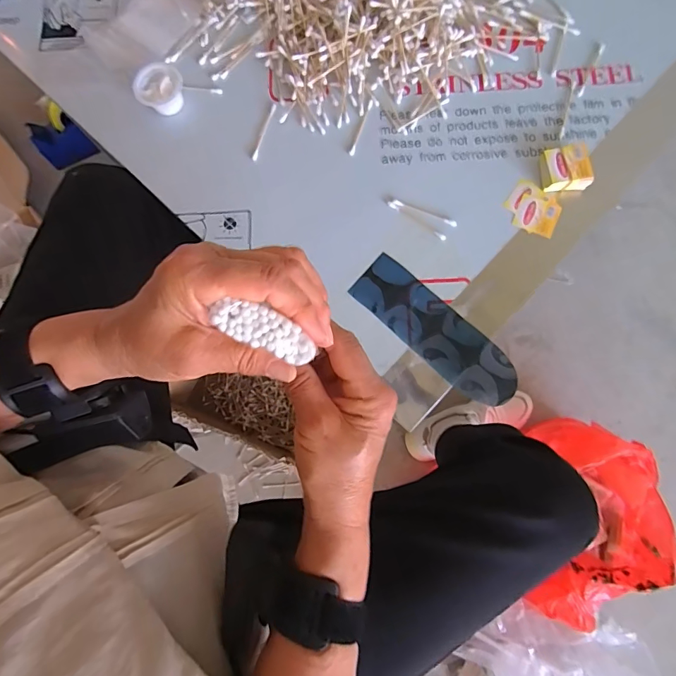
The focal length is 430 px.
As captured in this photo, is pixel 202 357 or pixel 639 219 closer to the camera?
pixel 202 357

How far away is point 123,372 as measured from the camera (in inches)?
9.66

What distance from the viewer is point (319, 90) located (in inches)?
18.83

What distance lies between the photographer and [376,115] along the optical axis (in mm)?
482

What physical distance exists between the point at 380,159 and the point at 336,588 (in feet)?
1.357

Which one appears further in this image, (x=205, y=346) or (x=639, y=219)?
(x=639, y=219)

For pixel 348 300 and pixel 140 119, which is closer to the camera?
pixel 348 300

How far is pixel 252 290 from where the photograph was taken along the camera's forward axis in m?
0.212

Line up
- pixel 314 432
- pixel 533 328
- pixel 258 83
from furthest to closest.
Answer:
pixel 533 328 > pixel 258 83 > pixel 314 432

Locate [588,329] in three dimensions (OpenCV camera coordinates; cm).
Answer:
(52.6, -1.7, 88.4)

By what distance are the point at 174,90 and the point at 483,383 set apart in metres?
0.463

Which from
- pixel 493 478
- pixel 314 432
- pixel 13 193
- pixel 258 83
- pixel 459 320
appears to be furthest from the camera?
pixel 13 193

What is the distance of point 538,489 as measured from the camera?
381mm

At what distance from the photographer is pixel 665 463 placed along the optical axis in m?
0.813

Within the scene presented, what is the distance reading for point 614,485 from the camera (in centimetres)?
68.0

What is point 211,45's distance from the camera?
50.5 centimetres

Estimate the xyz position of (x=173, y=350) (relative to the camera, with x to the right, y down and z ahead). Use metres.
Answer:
(-0.084, 0.006, 0.219)

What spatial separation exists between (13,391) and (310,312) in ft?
0.577

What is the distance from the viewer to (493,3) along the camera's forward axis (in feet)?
1.627

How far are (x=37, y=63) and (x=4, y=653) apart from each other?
2.036 feet

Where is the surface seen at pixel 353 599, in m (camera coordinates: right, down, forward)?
(0.009, 0.151, 0.247)

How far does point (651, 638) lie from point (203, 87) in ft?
3.620

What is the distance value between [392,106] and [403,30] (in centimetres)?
7.9
